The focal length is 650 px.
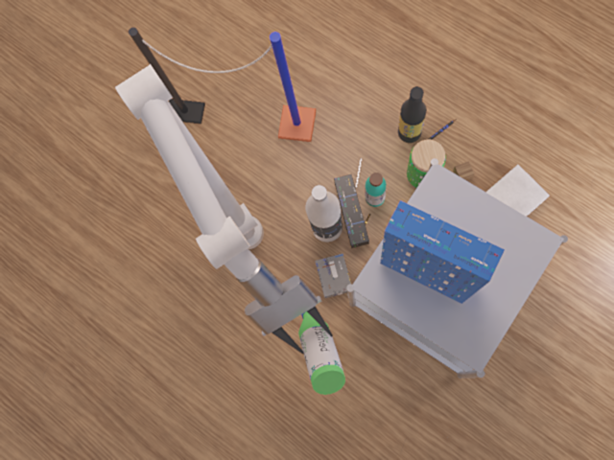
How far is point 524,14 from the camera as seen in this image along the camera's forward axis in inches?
66.58

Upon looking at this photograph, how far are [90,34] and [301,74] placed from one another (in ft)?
1.978

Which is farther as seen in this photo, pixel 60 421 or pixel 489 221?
pixel 60 421

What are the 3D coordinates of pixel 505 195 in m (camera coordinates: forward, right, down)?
(1.553, 0.475, -0.082)

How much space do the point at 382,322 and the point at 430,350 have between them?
0.418 ft

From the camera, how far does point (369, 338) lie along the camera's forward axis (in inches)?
60.44

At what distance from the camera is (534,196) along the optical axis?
154.7 cm

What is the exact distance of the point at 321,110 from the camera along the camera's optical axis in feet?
5.505

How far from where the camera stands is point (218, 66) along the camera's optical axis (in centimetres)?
173.2

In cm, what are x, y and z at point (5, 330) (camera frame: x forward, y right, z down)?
(161.6, -75.2, 25.0)

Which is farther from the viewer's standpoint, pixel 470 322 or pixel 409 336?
pixel 409 336

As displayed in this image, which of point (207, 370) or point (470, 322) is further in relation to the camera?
point (207, 370)

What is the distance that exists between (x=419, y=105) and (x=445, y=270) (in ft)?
1.713

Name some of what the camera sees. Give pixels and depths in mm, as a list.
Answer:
- box (518, 191): 1553 mm
- bottle (375, 190): 1490 mm

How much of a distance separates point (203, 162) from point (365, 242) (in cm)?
49.4

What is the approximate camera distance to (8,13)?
5.987 feet

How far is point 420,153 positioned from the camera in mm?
1479

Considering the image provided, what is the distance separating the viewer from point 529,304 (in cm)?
152.2
